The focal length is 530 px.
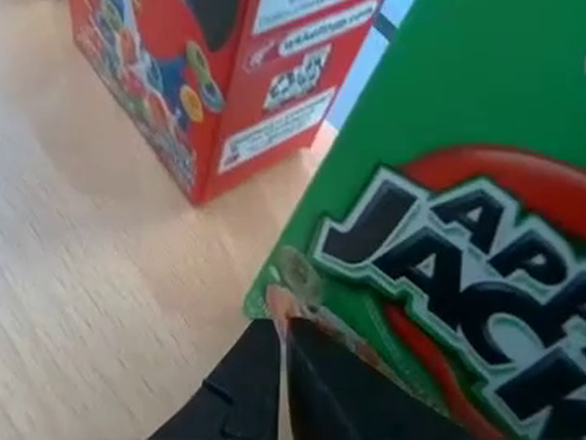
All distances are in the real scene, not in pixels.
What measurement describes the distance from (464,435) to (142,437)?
8.0cm

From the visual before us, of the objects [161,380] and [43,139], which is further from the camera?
[43,139]

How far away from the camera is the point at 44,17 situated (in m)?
0.166

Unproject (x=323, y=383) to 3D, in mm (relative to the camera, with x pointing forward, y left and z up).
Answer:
(75, -4, -23)

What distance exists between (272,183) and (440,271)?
91 millimetres

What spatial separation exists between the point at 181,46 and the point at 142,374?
0.247 feet

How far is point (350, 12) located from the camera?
115mm

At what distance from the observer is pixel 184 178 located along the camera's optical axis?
0.142 metres

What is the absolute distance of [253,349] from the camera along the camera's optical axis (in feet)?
0.284

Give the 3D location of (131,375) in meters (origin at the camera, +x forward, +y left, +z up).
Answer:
(0.121, 0.039, -0.037)

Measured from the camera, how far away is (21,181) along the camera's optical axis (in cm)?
13.7

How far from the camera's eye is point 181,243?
5.55 inches

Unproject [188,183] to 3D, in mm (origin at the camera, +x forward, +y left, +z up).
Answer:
(143, 29, 10)

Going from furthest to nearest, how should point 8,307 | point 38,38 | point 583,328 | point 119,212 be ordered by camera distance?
point 38,38 → point 119,212 → point 8,307 → point 583,328

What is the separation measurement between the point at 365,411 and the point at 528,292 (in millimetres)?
24

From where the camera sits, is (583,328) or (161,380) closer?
(583,328)

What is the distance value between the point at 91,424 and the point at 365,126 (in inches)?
3.53

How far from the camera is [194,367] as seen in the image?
0.413 ft

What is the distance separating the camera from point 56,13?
16.8cm

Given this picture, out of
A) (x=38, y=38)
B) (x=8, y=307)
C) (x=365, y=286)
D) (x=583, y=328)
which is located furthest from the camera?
(x=38, y=38)

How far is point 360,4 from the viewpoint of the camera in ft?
0.378
